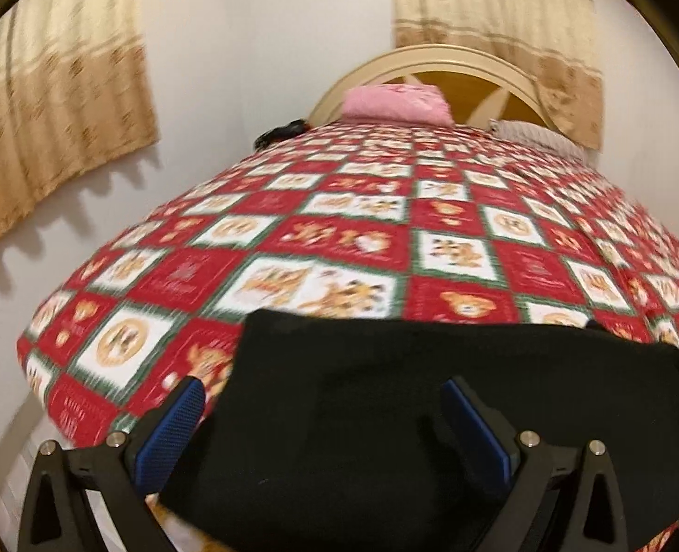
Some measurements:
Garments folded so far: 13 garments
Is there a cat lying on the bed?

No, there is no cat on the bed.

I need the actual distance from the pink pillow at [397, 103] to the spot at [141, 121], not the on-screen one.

About 47.7 in

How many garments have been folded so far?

So far, 13 garments have been folded.

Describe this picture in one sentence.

A gripper with blue pads reaches toward a black cloth on a bed with a red, white and green checkered cover, in a room with pale walls and tan curtains.

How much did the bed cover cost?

I can't tell its price from the photo.

